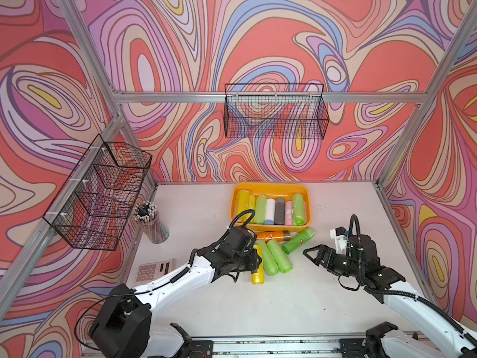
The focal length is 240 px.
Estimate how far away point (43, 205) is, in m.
0.607
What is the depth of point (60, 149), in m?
0.680
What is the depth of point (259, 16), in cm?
74.3
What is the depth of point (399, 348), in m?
0.590
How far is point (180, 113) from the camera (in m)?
0.974
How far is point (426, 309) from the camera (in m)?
0.499
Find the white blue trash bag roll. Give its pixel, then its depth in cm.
(270, 218), 104.3 cm
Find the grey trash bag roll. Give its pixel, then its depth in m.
(280, 204), 1.087 m
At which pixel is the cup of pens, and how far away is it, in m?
(147, 216), 0.872 m
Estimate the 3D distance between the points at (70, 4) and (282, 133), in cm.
79.3
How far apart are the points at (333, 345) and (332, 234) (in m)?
0.359
